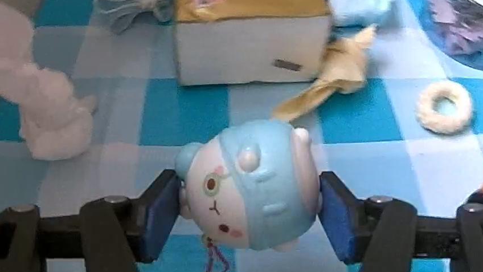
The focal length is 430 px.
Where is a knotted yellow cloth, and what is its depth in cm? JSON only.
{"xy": [344, 60], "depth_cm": 27.4}
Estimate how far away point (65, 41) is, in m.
0.308
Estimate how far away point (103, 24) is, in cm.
32.3
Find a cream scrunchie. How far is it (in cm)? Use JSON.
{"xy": [430, 119], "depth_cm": 26.2}
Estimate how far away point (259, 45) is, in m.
0.261
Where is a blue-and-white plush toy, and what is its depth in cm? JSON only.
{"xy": [249, 191], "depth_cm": 12.5}
